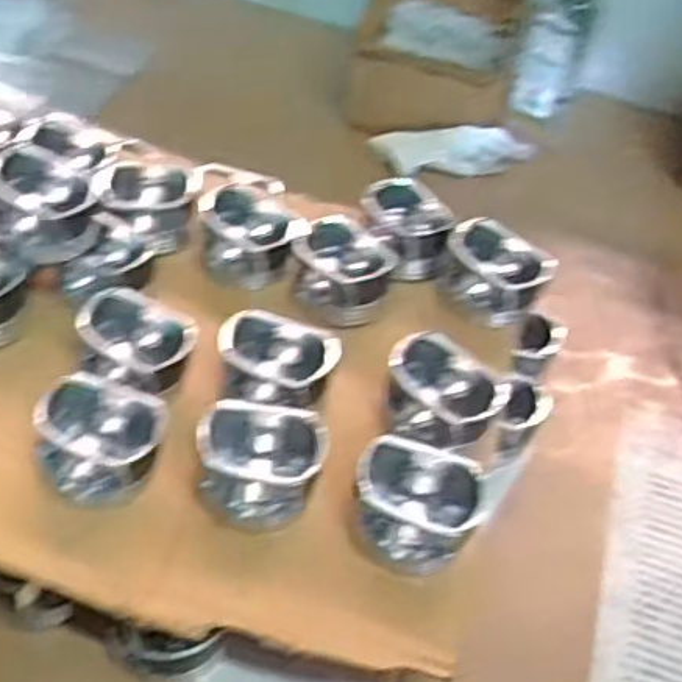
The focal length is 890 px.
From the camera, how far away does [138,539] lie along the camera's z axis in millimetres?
529

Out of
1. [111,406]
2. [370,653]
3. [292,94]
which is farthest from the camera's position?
[292,94]

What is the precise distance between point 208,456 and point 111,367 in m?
0.097

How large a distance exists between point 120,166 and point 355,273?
205mm

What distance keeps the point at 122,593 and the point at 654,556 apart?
0.369m

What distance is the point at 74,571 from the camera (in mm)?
511

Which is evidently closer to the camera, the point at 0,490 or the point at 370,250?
the point at 0,490

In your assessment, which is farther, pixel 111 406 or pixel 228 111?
pixel 228 111

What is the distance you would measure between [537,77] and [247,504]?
604 mm

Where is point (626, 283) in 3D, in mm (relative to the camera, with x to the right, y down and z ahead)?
(240, -50, 778)

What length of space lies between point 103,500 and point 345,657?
172 mm

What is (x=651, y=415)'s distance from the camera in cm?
71.7

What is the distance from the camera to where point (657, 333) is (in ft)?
2.520

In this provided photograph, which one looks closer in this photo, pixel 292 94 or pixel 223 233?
pixel 223 233

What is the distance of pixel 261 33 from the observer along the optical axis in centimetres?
90.7

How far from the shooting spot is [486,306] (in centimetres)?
67.5

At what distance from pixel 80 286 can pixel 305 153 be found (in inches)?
14.55

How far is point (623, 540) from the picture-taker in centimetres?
64.1

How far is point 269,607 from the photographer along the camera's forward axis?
509 millimetres

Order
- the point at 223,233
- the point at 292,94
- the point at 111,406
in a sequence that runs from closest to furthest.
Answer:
the point at 111,406
the point at 223,233
the point at 292,94

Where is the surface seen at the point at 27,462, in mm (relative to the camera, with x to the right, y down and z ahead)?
(-197, 76, 549)

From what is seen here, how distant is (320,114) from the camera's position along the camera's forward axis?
0.911m

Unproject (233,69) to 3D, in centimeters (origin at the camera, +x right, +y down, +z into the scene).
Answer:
(-11.4, -28.5, 92.4)
